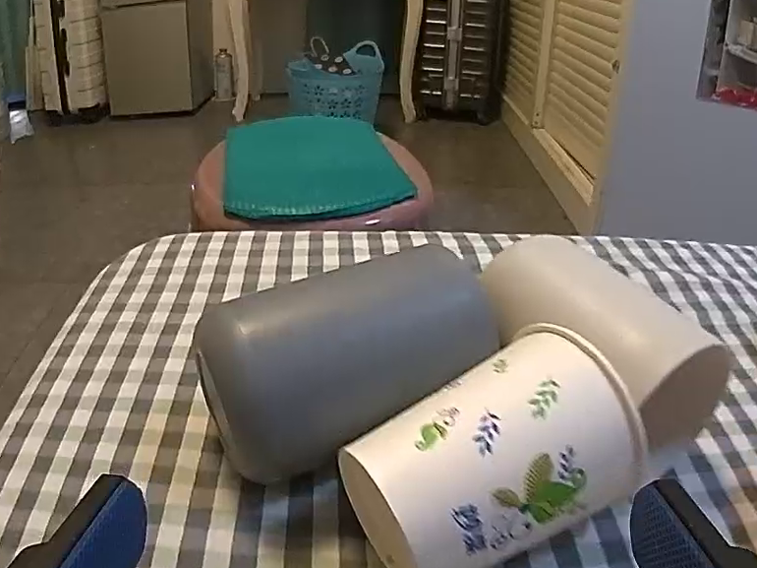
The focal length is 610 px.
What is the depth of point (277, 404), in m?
0.19
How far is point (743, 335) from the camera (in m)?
0.31
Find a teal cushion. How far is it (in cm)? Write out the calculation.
Location: (290, 168)
Edges: (226, 168), (399, 165)
Span in pixels = √((399 - 226)² + (168 - 165)²) = 173 px
Real span ≈ 18.5 cm
Distance = focal length · real span / span in pixels = 610 · 18.5 / 173 = 65.2 cm
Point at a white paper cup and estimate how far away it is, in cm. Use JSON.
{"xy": [508, 457], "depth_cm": 16.7}
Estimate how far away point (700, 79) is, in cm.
121.1
